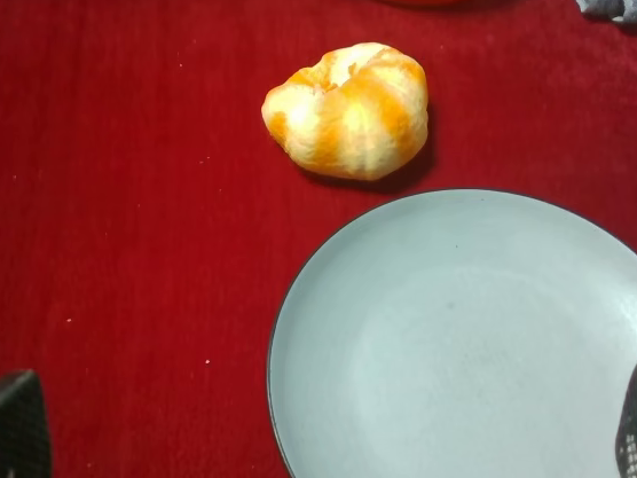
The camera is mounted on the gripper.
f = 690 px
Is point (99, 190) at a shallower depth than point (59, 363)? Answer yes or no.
no
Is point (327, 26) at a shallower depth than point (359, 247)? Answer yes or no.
no
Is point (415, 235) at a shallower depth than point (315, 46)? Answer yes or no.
yes
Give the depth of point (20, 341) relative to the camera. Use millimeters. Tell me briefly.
Depth: 390 mm.
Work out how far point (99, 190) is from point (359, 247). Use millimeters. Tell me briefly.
Estimated: 174 mm.
